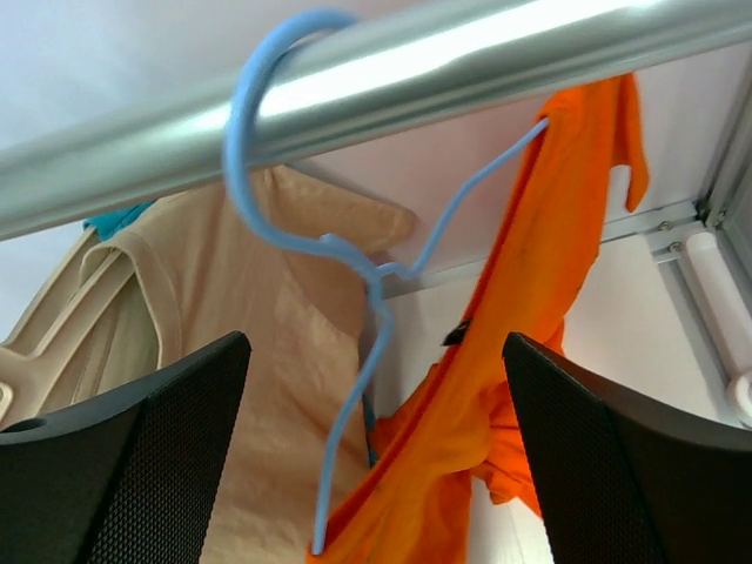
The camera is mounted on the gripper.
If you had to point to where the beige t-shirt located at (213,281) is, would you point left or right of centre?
Left.
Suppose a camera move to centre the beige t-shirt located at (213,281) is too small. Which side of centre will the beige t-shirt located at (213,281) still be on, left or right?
Left.
